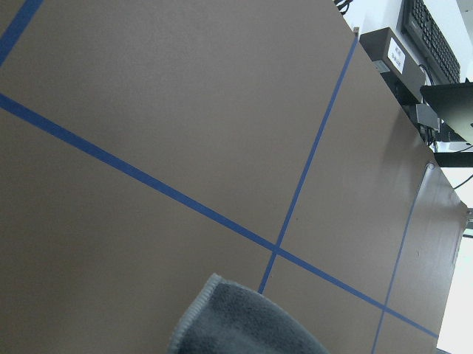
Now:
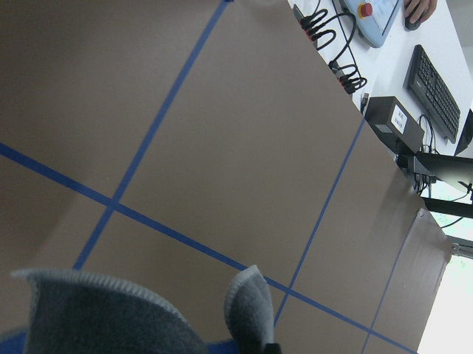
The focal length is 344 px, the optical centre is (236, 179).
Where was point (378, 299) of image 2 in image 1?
[391, 269]
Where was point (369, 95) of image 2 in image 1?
[359, 30]
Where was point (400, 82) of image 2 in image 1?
[393, 23]
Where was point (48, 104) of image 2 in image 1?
out of view
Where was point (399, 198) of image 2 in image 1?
[405, 146]
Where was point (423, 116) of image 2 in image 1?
[421, 67]
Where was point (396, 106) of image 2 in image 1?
[392, 40]
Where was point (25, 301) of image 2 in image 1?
out of view
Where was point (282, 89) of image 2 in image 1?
out of view
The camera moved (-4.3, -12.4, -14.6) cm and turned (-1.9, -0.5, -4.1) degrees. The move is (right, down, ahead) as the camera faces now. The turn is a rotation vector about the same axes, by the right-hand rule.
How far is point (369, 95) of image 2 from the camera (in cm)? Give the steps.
Same point in image 1: (359, 30)
Lens distortion: small
With the camera's turn undone = (359, 30) rotated by (1.9, 0.5, 4.1) degrees = (375, 25)
Shift in y = 25 - 95 = -70 px
Pixels from centre = 25 - 179 = -154 px
Depth = (focal length × move down - pixels from centre × move ahead) / shift = (344 × (-12.4) - (-154) × (-14.6)) / (-70) = (-4265.6 - 2248.4) / (-70) = -6514 / (-70) = 93.1 cm
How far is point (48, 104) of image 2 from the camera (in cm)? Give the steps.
Same point in image 1: out of view, so can't triangulate
Estimated depth ≈ 35.8 cm
